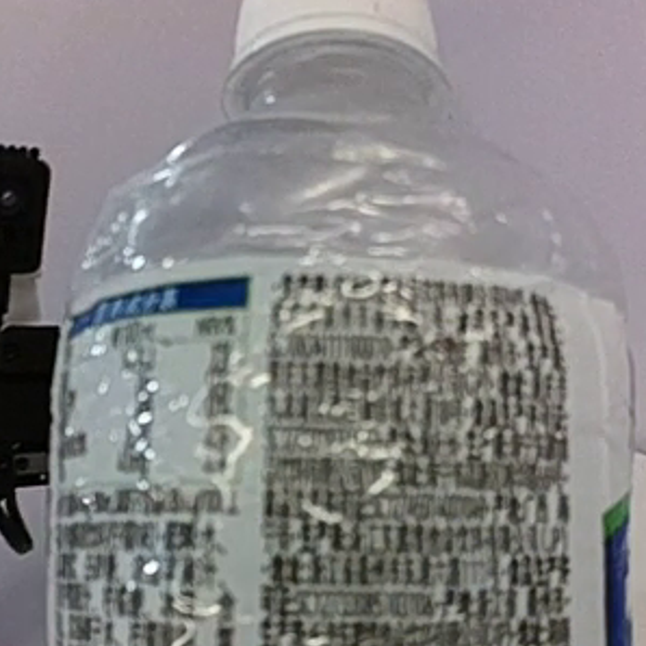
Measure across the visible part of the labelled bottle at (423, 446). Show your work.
Physical size ≈ 5.3 cm
Edges: (53, 446), (629, 446)
Size in the image = 629 - 53 = 576 px
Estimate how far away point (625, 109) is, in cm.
55.0
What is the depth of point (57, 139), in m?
0.63
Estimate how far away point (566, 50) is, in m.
0.57
